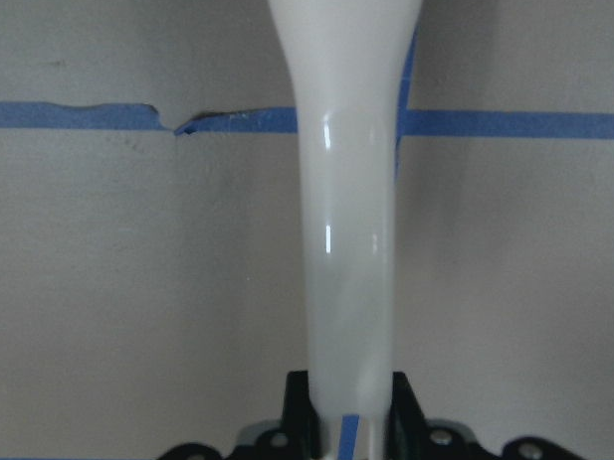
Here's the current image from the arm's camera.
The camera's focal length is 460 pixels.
**Say the depth of point (57, 49). Give it in mm.**
155

**camera distance: point (515, 311) less than point (142, 180)?**
no

**Distance of point (232, 278) from camera < 100 millimeters?**
no

**Pick the nearer of point (486, 384) and point (183, 451).**
point (183, 451)

**Camera-to-point (444, 298) range in mm?**
217

